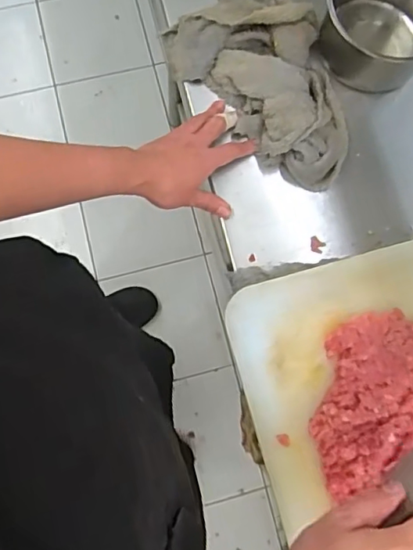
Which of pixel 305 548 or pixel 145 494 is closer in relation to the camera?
pixel 145 494

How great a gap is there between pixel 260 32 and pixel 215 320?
35.35 inches

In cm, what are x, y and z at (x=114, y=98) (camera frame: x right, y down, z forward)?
(-27.5, -52.9, 156.4)

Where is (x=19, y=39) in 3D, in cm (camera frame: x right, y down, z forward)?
(-56.8, -71.6, 155.7)

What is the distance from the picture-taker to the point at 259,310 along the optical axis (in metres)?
0.61

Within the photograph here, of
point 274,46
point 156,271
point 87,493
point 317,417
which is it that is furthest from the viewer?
point 156,271

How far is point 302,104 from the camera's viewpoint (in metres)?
0.62

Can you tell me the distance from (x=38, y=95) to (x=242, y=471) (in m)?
1.17

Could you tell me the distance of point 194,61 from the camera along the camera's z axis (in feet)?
2.24

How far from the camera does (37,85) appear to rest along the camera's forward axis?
61.05 inches

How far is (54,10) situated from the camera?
158.3cm

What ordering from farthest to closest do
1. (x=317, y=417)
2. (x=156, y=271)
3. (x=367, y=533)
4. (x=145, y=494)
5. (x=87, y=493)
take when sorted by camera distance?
1. (x=156, y=271)
2. (x=317, y=417)
3. (x=367, y=533)
4. (x=145, y=494)
5. (x=87, y=493)

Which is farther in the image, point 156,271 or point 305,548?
point 156,271

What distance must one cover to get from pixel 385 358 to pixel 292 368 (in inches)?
3.78

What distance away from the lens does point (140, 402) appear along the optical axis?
408 mm

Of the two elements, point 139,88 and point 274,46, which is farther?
point 139,88

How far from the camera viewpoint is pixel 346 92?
68.1 centimetres

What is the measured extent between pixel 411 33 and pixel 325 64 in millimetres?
125

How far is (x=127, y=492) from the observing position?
0.31m

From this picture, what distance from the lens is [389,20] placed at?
68.9cm

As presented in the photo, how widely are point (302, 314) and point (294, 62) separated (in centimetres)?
31.7

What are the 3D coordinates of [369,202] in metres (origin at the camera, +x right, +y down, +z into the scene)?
(0.200, -0.091, 0.663)

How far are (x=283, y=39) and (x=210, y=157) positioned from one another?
185 millimetres
